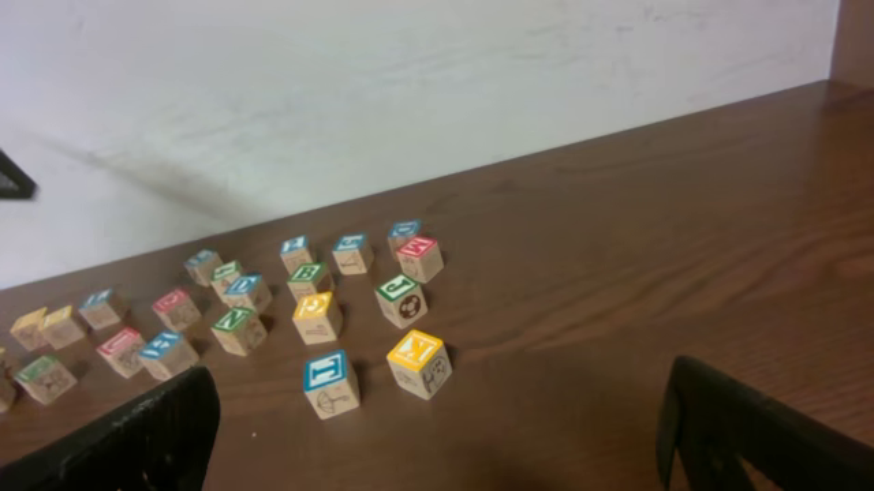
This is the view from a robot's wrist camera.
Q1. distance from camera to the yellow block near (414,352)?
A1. About 299 millimetres.

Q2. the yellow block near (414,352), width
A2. roughly 28 millimetres

